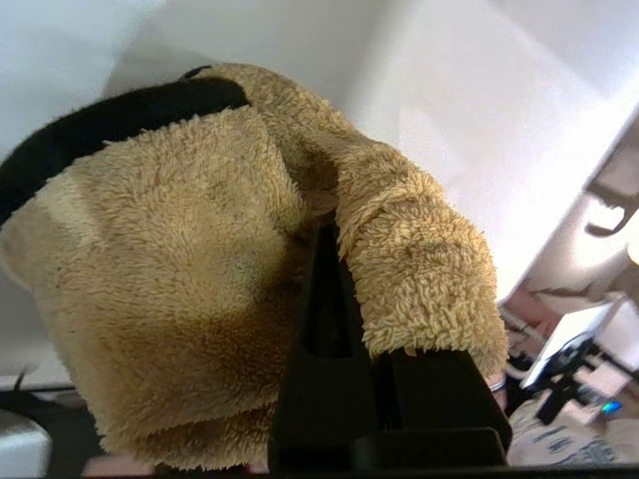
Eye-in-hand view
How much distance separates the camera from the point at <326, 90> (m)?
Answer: 0.240 meters
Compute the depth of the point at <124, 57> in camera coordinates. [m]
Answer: 0.203 meters
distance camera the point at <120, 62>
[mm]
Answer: 204 millimeters
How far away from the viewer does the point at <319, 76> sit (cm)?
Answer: 23.4 centimeters
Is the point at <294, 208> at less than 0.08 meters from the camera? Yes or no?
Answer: no
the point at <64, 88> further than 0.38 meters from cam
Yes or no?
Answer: no
